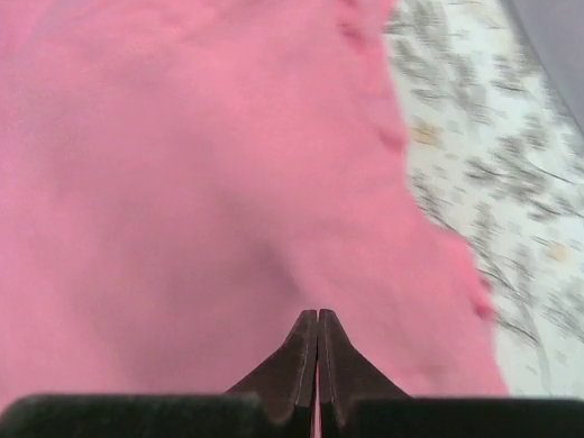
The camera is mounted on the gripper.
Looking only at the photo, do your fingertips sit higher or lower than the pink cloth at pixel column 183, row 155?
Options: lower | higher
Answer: lower
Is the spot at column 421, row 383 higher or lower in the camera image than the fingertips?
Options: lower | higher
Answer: lower
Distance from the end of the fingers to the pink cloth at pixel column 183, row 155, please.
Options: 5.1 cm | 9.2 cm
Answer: 9.2 cm
